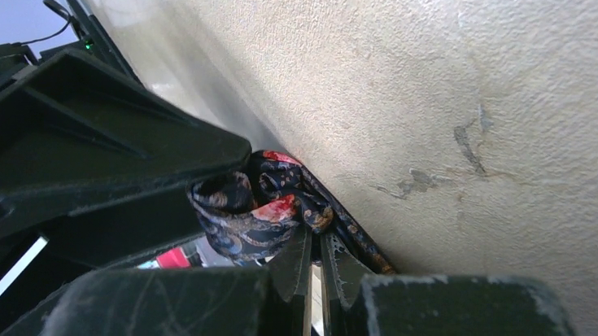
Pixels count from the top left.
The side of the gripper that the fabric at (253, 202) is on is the left.
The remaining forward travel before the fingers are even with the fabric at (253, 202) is 0.5 centimeters.
